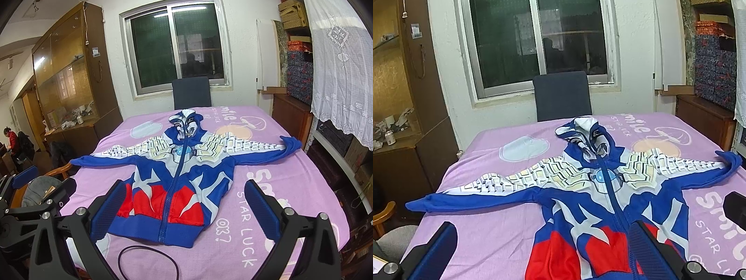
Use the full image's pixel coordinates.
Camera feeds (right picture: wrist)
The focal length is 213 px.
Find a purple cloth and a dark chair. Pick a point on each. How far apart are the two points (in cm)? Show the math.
Purple cloth: at (488, 260), depth ≈ 32.9 cm
Dark chair: at (562, 95), depth ≈ 144.0 cm
Gap across the image ≈ 67.5 cm
Depth gap = 144.0 − 32.9 = 111.1 cm
Total distance = √(gap across the image² + depth gap²) = √(67.5² + 111.1²) = 130.0 cm
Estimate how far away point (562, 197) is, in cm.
40.3
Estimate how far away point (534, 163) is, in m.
0.602
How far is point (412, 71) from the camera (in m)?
1.055
